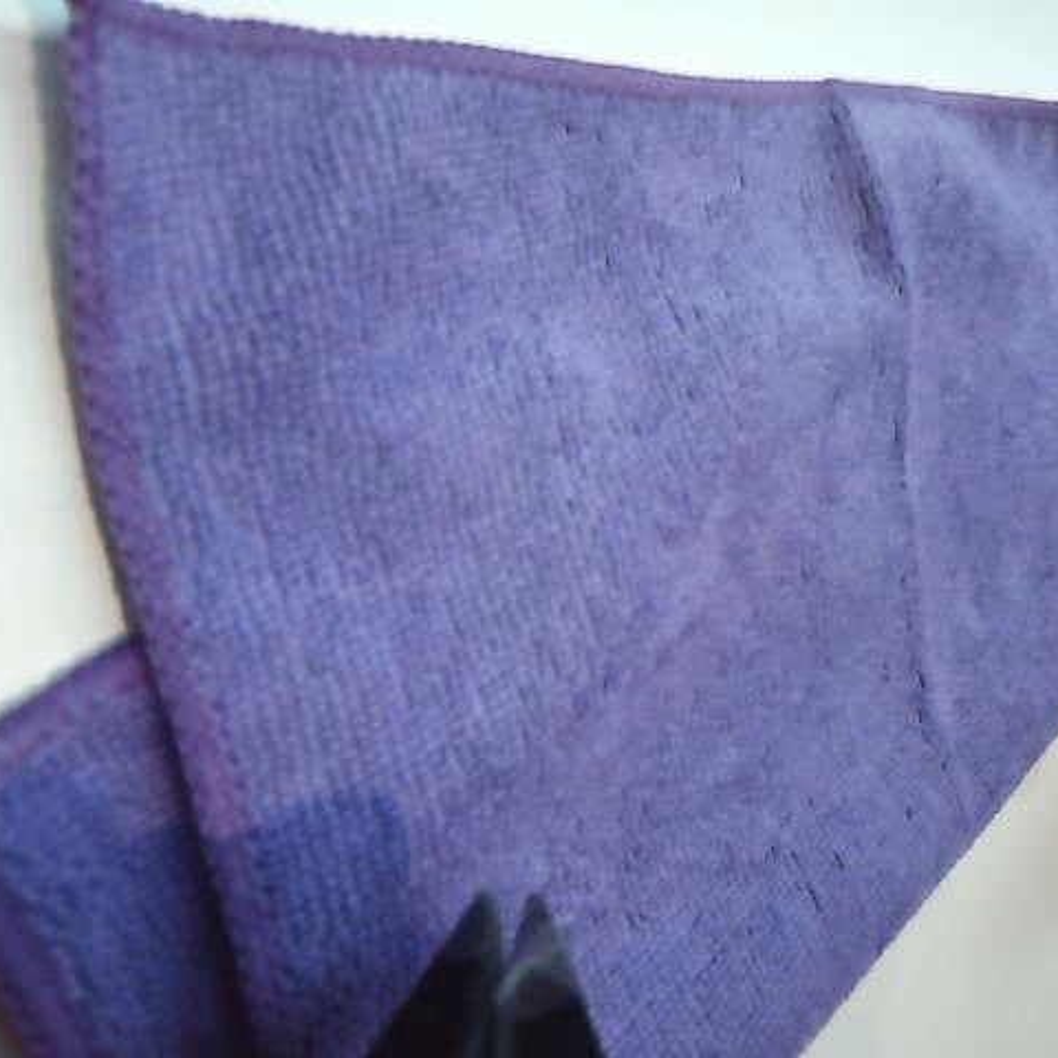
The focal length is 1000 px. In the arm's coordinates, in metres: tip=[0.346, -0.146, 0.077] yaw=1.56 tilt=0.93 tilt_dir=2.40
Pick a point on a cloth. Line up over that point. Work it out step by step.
Cloth: at (642, 483)
Going straight down, the gripper lands at: (339, 872)
Gap right in the picture ≈ 0.046 m
Gap up in the picture ≈ 0.054 m
Picture right, in the arm's axes = (cos(yaw), sin(yaw)) = (cos(1.56), sin(1.56)) = (0.011, 1.000)
Picture up, in the arm's axes = (-sin(yaw), cos(yaw)) = (-1.000, 0.011)
Move = gap right × picture right + gap up × picture up = 0.046 × (0.011, 1.000) + 0.054 × (-1.000, 0.011) = (-0.053, 0.047) m
Goal = tip + move = (0.346, -0.146) + (-0.053, 0.047) = (0.293, -0.099) m
Distance to move = √((-0.053)² + 0.047²) = 0.071 m
Lined up to begin with (within 0.02 m)? 0.071 ≥ 0.02, so no
